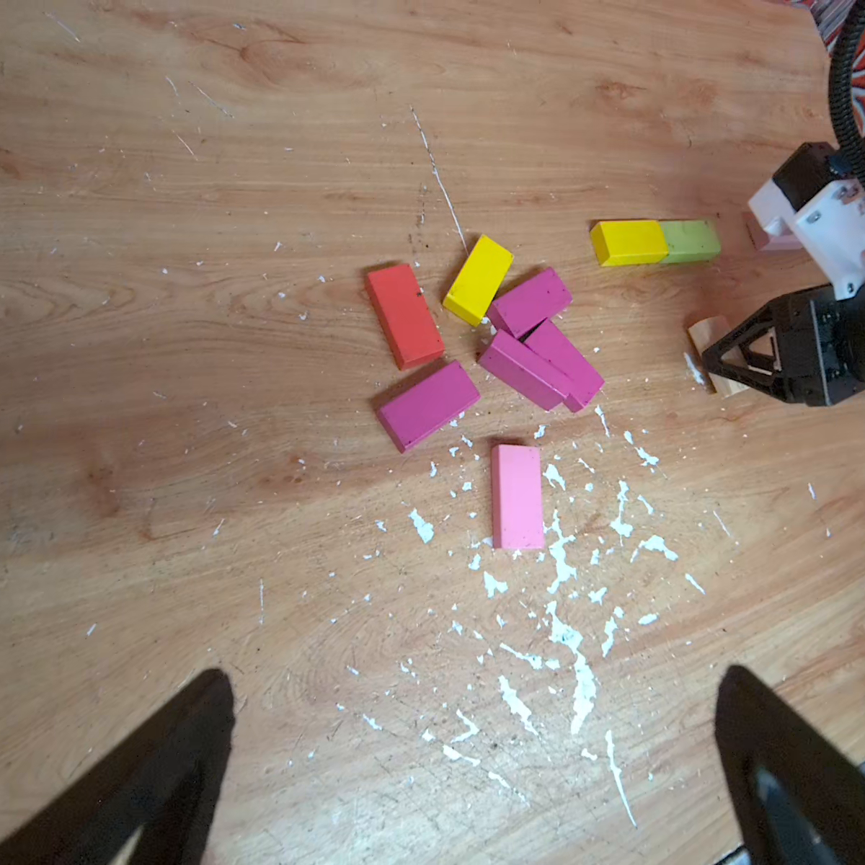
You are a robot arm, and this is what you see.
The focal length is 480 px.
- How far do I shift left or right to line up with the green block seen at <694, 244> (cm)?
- Looks like 18.7cm right.
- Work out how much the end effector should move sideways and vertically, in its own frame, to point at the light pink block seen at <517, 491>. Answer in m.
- It's 0.027m right and 0.085m down.
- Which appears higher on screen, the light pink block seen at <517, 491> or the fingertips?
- The light pink block seen at <517, 491> is higher in the picture.
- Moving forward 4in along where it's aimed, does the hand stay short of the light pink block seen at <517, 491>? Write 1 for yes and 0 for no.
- 1
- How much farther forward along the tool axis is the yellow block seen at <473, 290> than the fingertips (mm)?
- Around 268mm forward.
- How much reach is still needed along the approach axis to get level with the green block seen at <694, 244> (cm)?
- Close to 36.4cm.
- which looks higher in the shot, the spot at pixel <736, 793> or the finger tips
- The finger tips are higher in the shot.
